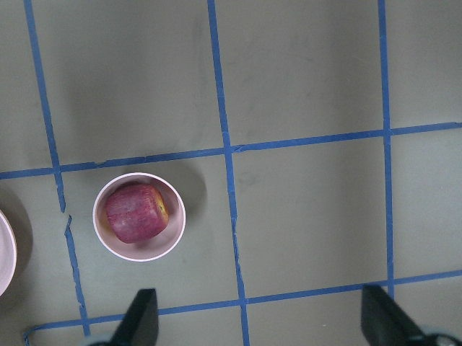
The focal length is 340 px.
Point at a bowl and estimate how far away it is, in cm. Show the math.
Position in the image: (154, 248)
Endpoints: (138, 172), (138, 261)
Apparent size = 261 - 172 = 89 px
Physical size ≈ 11.8 cm
Distance from the camera = focal length * physical size / apparent size = 340 * 11.8 / 89 = 45.1 cm
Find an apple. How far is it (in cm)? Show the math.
Position in the image: (137, 213)
Endpoints: (109, 223), (163, 201)
Apparent size = sqrt((163 - 109)^2 + (223 - 201)^2) = 58 px
Physical size ≈ 7.3 cm
Distance from the camera = focal length * physical size / apparent size = 340 * 7.3 / 58 = 42.8 cm
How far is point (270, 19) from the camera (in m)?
0.456
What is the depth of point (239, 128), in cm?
47.7
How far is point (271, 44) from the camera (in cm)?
46.1
